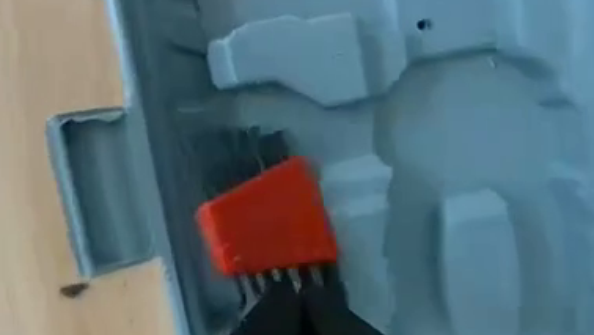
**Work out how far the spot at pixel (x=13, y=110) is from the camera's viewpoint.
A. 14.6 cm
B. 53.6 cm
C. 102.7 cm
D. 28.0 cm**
A

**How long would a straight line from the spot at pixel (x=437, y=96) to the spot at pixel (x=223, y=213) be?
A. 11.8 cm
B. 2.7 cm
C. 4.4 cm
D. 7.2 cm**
D

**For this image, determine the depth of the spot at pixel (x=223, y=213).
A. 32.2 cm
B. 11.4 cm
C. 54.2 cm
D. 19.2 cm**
B

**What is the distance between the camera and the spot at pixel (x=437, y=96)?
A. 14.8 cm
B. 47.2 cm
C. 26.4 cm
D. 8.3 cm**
A

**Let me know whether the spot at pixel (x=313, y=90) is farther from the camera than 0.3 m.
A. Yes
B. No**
B

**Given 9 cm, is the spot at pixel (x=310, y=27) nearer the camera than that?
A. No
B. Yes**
A

